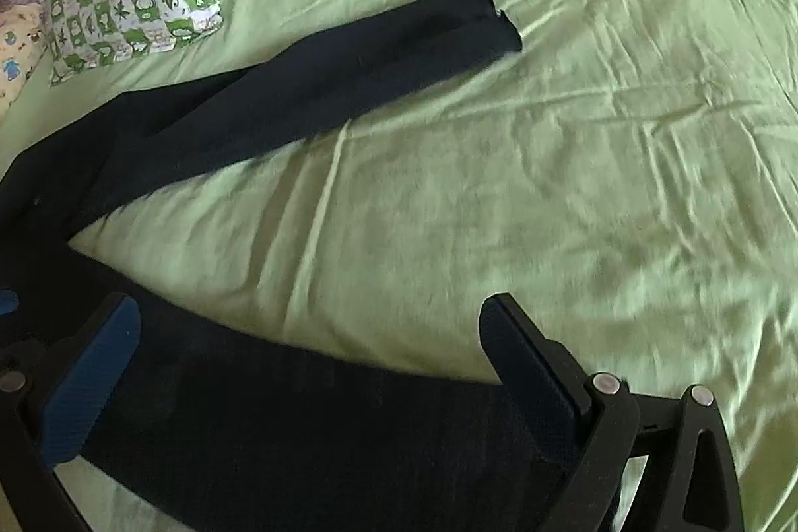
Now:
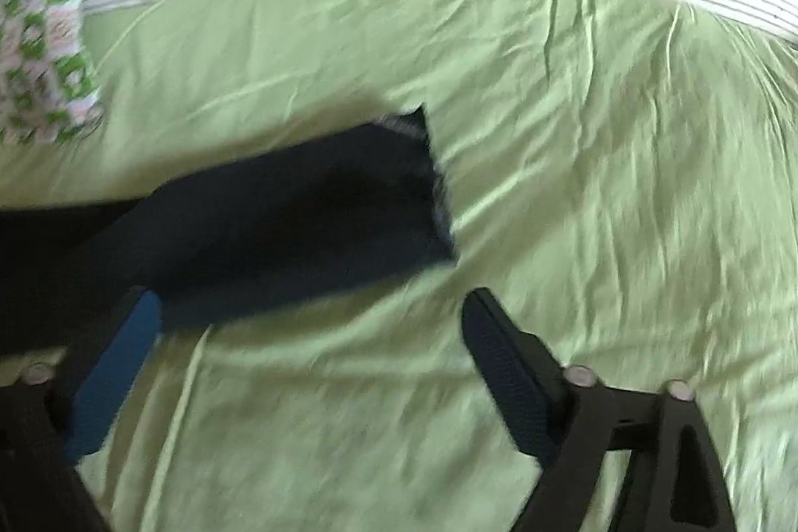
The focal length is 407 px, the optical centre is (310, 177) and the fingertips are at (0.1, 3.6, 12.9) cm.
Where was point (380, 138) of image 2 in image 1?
out of view
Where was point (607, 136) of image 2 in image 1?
out of view
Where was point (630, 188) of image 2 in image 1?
[626, 16]
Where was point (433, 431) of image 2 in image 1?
[535, 134]
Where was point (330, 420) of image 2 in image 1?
[461, 141]
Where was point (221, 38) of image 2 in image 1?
out of view
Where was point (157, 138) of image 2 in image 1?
[280, 26]
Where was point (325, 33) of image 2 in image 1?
out of view
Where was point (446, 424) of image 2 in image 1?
[543, 128]
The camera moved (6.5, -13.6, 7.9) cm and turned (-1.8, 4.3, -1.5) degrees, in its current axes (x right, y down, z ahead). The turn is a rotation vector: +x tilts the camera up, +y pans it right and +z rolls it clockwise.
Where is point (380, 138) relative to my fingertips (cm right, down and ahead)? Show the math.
In image 1: out of view, so can't triangulate
Depth ≈ 22.3 cm
Right of the camera = (x - centre x) × depth / focal length = (380 - 310) × 22.3 / 407 = 3.8 cm
Down from the camera = (y - centre y) × depth / focal length = (138 - 177) × 22.3 / 407 = -2.1 cm
From the fingertips = (right, down, depth) - fingertips = (3.8, -2.1, 22.3) - (0.1, 3.6, 12.9) = (3.7, -5.7, 9.4) cm
Between the fingers? no
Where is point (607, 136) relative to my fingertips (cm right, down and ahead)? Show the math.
In image 1: out of view, so can't triangulate
Depth ≈ 18.6 cm
Right of the camera ≈ 17.0 cm
Down from the camera ≈ -2.3 cm
From the fingertips = (right, down, depth) - fingertips = (17.0, -2.3, 18.6) - (0.1, 3.6, 12.9) = (16.9, -5.9, 5.7) cm
Between the fingers? no
